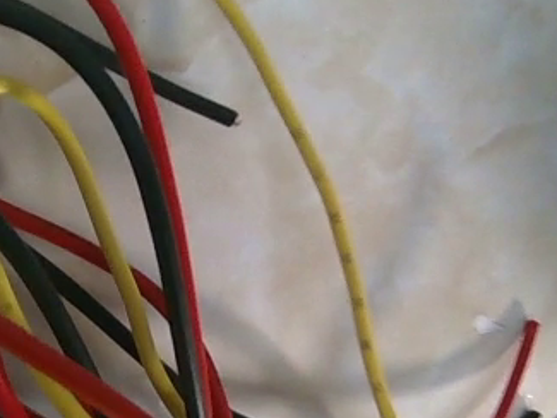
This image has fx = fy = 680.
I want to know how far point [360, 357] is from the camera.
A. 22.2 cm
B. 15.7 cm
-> B.
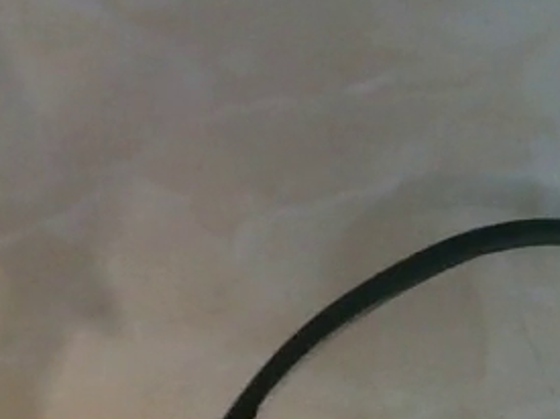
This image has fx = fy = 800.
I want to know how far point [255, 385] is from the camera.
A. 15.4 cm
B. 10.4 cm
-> B.
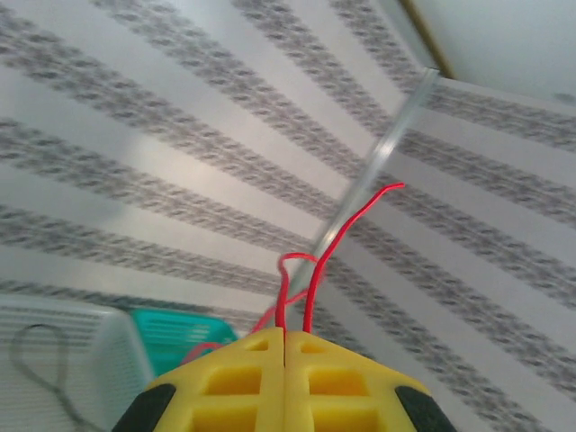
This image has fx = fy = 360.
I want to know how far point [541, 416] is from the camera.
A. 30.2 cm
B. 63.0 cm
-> B.
